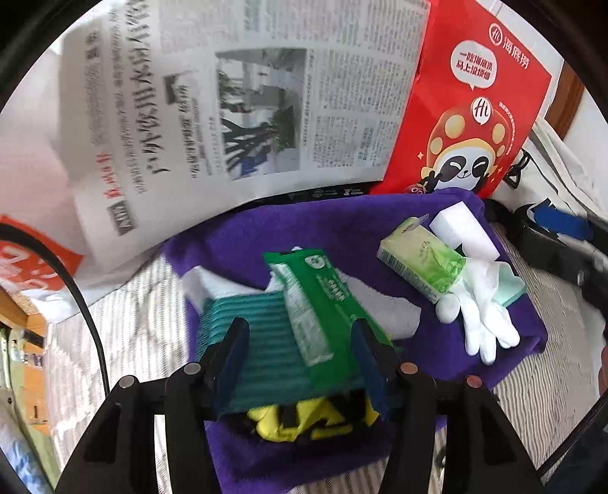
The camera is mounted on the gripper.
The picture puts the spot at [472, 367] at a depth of 16 centimeters.
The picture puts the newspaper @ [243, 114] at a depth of 14 centimeters.
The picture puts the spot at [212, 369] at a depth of 8 centimeters.
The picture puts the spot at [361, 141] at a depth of 18 centimeters.
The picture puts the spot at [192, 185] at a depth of 15 centimeters.
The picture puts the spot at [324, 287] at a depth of 16 centimeters.
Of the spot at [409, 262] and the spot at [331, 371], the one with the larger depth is the spot at [409, 262].
